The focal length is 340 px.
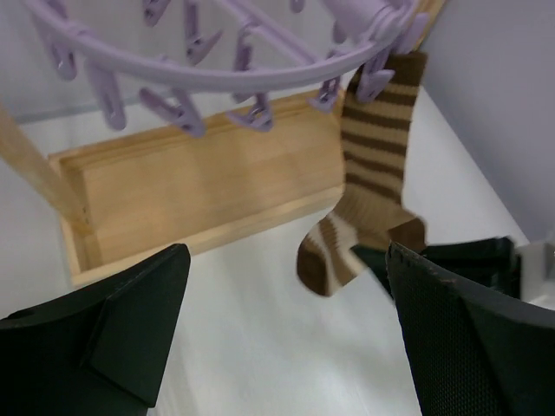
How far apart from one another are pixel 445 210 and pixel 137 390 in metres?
0.693

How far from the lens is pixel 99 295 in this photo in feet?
0.291

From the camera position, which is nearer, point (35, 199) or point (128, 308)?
point (128, 308)

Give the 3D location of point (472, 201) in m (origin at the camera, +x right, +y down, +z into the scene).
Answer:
(0.397, -0.015, 0.701)

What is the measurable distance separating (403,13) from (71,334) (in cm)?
28.0

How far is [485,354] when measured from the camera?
7.4 cm

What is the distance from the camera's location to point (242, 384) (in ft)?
1.627

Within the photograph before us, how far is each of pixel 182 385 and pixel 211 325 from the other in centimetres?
9.0

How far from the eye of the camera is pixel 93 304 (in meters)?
0.082

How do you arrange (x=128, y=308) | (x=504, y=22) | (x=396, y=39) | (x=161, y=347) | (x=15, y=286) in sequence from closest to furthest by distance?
(x=128, y=308)
(x=161, y=347)
(x=396, y=39)
(x=15, y=286)
(x=504, y=22)

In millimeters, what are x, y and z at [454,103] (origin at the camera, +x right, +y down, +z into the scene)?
(412, -250, 800)

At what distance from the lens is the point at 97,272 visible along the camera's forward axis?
0.490m

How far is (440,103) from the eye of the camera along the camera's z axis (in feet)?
2.668

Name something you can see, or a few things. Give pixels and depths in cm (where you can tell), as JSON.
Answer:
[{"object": "sock", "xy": [375, 165], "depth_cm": 31.8}, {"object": "hanger", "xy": [217, 81]}]

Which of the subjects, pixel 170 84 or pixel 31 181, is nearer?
pixel 170 84

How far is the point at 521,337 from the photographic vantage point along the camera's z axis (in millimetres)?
63

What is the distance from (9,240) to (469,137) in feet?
3.041

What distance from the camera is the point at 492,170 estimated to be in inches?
29.03
